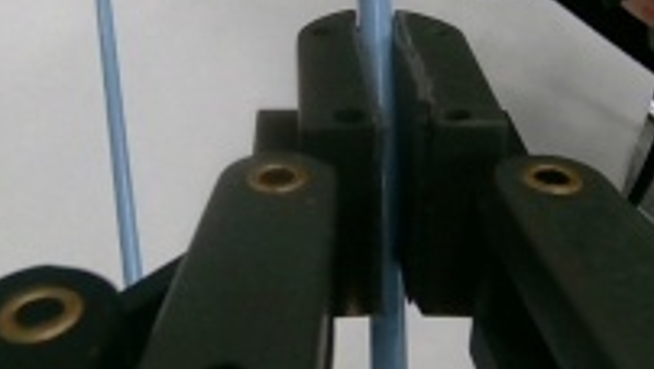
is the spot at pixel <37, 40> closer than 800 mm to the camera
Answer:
Yes
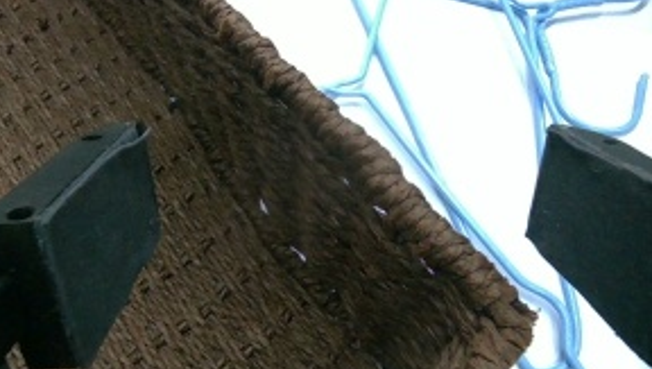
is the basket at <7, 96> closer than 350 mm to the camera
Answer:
Yes
